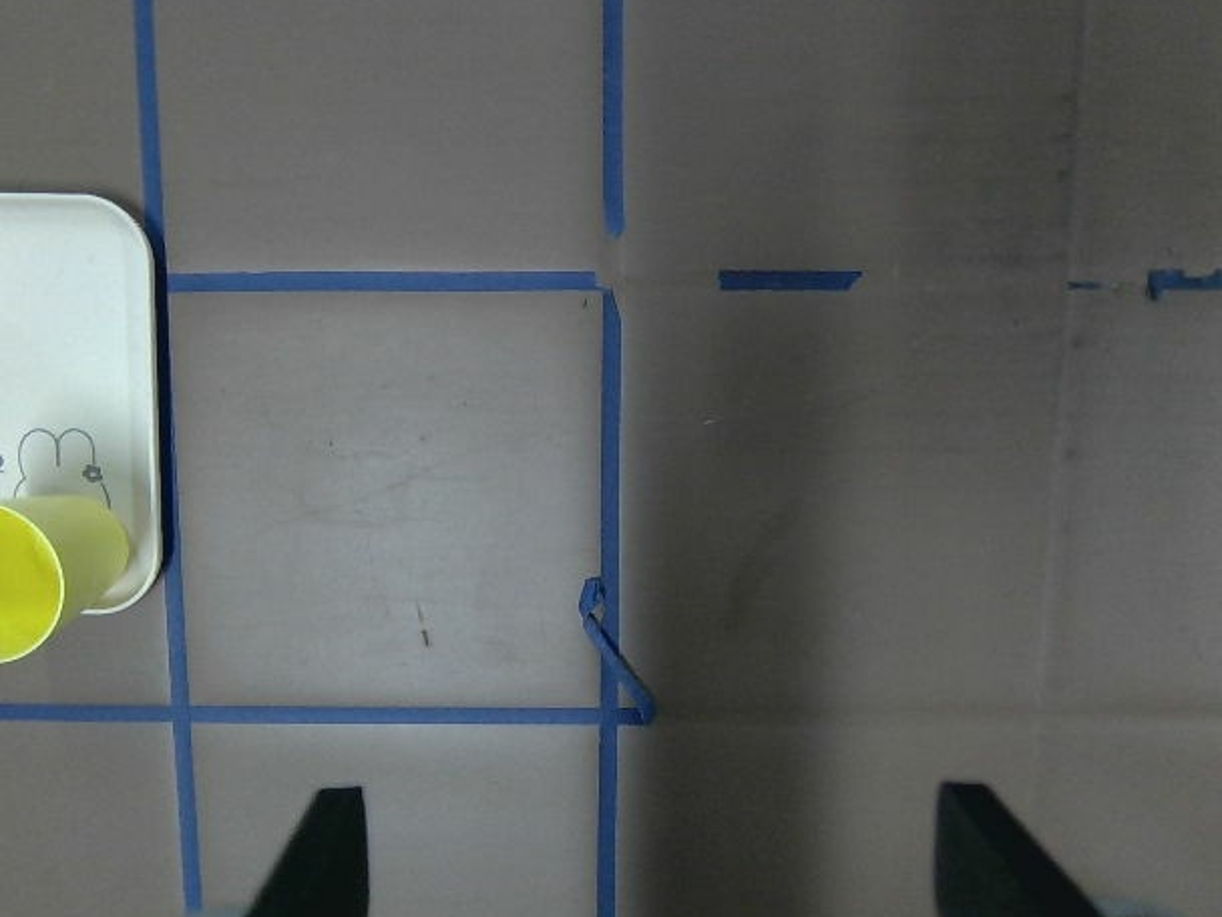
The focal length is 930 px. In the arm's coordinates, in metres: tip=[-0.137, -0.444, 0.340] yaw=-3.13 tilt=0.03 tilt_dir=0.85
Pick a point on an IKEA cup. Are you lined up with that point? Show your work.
IKEA cup: at (23, 562)
Spot straight below the gripper: (620, 485)
Gap right in the picture ~ -0.310 m
Gap up in the picture ~ -0.032 m
Picture right, in the arm's axes = (cos(yaw), sin(yaw)) = (cos(-3.13), sin(-3.13)) = (-1.000, -0.012)
Picture up, in the arm's axes = (-sin(yaw), cos(yaw)) = (0.012, -1.000)
Move = gap right * picture right + gap up * picture up = -0.310 * (-1.000, -0.012) + (-0.032) * (0.012, -1.000) = (0.310, 0.036) m
New position = tip + move = (-0.137, -0.444) + (0.310, 0.036) = (0.173, -0.408) m
Distance to move = sqrt(0.310**2 + 0.036**2) = 0.312 m
Lined up (within 0.02 m)? 0.312 >= 0.02, so no
